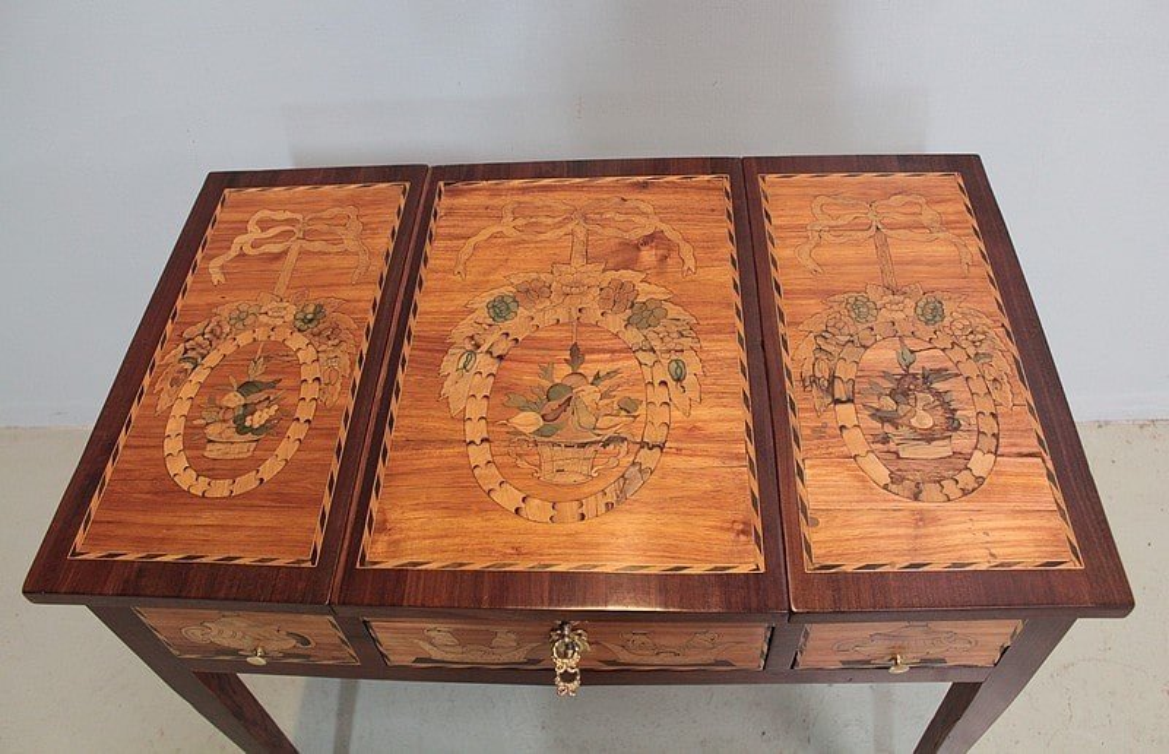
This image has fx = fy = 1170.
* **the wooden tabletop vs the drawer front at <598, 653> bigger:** The wooden tabletop.
